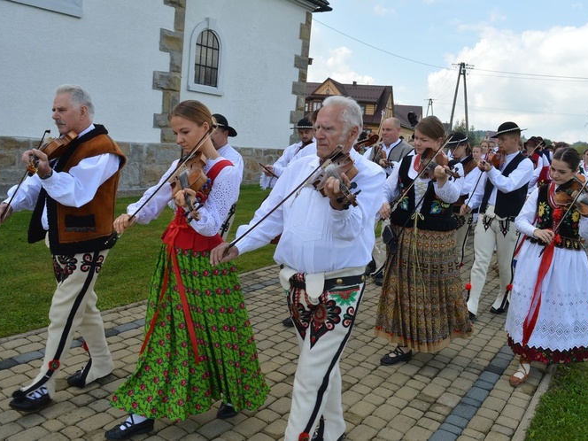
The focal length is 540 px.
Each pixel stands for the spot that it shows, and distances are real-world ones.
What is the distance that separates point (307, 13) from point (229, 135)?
12.2 m

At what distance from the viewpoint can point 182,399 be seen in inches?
130

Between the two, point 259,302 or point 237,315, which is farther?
point 259,302

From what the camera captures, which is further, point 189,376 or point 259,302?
point 259,302

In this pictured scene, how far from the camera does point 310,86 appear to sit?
54.2m

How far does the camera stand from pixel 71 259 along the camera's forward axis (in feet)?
11.6

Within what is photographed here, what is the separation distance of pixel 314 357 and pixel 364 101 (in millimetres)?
44386

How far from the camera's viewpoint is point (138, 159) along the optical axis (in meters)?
12.1

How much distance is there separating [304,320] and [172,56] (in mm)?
10490

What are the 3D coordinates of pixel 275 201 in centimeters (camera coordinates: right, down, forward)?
(-10, -11, 313)

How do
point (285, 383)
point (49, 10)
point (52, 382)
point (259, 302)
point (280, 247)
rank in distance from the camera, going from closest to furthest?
point (280, 247), point (52, 382), point (285, 383), point (259, 302), point (49, 10)

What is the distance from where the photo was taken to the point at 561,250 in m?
4.63

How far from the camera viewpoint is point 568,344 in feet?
15.1

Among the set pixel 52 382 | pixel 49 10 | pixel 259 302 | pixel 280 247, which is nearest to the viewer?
pixel 280 247

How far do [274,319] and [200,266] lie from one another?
2.46 metres

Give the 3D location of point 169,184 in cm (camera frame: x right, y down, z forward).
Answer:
(-81, -23, 353)

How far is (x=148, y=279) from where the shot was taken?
256 inches

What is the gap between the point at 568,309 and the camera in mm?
4598

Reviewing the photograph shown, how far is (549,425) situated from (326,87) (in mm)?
47082

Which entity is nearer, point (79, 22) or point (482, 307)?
point (482, 307)

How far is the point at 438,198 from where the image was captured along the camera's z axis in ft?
15.2

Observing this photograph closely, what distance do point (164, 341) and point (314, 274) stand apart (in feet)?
3.78

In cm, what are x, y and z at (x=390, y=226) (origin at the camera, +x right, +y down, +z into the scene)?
(87, 5, 488)
